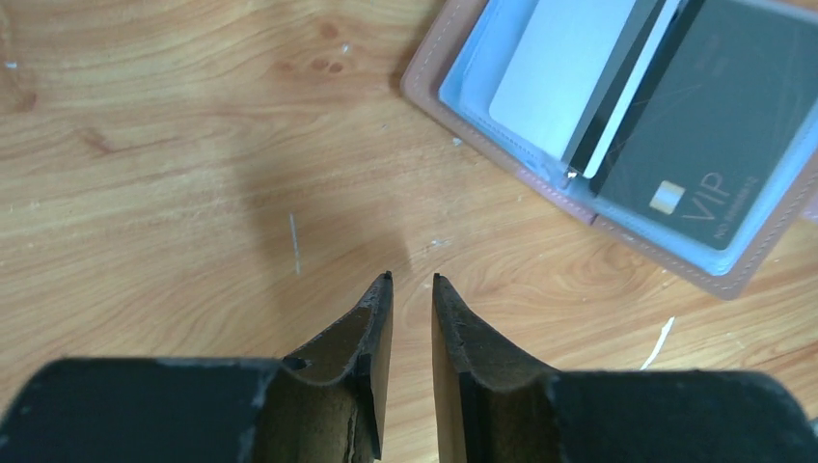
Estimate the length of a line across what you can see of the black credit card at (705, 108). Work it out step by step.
True span ≈ 5.4 cm
Opposite edges: (644, 77), (785, 149)
Span in pixels = √((785 - 644)² + (149 - 77)²) = 158 px
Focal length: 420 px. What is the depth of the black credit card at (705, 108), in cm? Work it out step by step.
Distance = focal length × true span / span in pixels = 420 × 5.4 / 158 = 14.4 cm
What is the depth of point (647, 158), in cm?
15.7
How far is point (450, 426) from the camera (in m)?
0.09
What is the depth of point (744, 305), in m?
0.23
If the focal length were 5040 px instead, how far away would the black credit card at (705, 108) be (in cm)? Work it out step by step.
Distance = focal length × true span / span in pixels = 5040 × 5.4 / 158 = 172.3 cm
